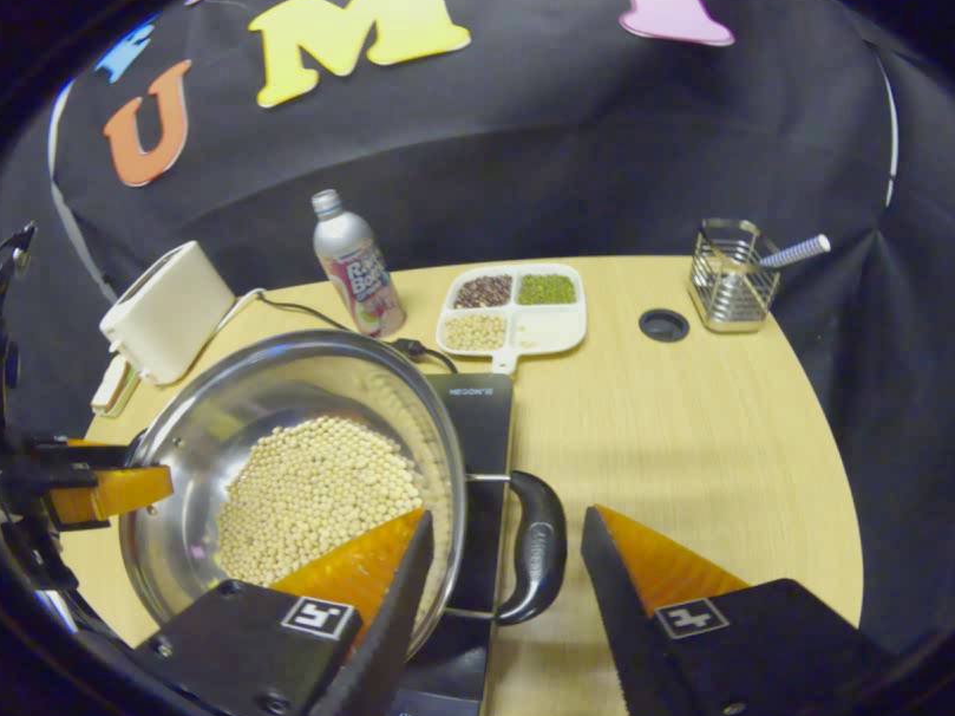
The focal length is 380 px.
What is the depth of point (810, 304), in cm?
59.8
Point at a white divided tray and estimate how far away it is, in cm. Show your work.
Location: (547, 326)
Edge pixels: (439, 319), (586, 319)
Apparent size = 586 − 439 = 147 px
Actual size ≈ 16.5 cm
Depth = focal length × actual size ÷ apparent size = 380 × 16.5 ÷ 147 = 42.7 cm
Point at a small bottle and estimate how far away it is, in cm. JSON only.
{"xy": [347, 249], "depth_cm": 34.6}
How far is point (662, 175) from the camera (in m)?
0.456
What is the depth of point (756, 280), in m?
0.296
